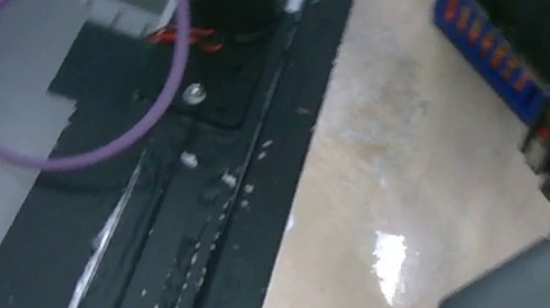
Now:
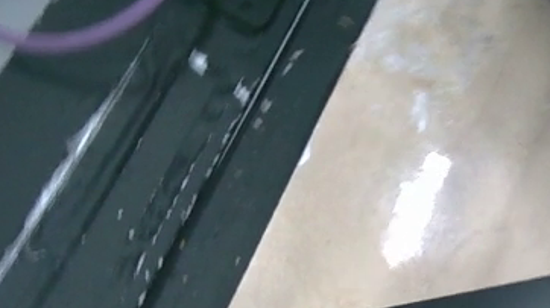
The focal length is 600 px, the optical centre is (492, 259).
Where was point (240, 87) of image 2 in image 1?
[227, 175]
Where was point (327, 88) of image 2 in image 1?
[298, 165]
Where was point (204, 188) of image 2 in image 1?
[211, 261]
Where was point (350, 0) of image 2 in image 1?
[304, 93]
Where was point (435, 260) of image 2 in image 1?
[415, 289]
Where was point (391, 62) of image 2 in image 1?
[347, 136]
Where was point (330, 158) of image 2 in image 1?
[311, 221]
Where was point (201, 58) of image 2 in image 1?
[191, 157]
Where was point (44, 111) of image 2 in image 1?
[70, 219]
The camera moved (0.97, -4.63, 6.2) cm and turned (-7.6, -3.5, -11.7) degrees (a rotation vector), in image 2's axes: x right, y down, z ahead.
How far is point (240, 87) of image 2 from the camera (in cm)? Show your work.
In image 1: (227, 175)
Lens distortion: small
Without the rotation = (227, 175) rotated by (7.6, 3.5, 11.7) degrees = (292, 46)
Disparity in x = 292 - 240 = 52 px
Pixels from centre = 292 - 492 = -200 px
Depth = (focal length * move right - pixels from centre * move ahead) / disparity = (600 * 0.97 - (-200) * 6.2) / 52 = (582 - (-1240)) / 52 = 1822 / 52 = 35.0 cm
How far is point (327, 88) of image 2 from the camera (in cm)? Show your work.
In image 1: (298, 165)
Lens distortion: small
Without the rotation = (298, 165) rotated by (7.6, 3.5, 11.7) degrees = (363, 49)
Disparity in y = 49 - 88 = -39 px
Pixels from centre = 49 - 259 = -210 px
Depth = (focal length * move down - pixels from centre * move ahead) / disparity = (600 * (-4.63) - (-210) * 6.2) / (-39) = (-2778 - (-1302)) / (-39) = -1476 / (-39) = 37.8 cm
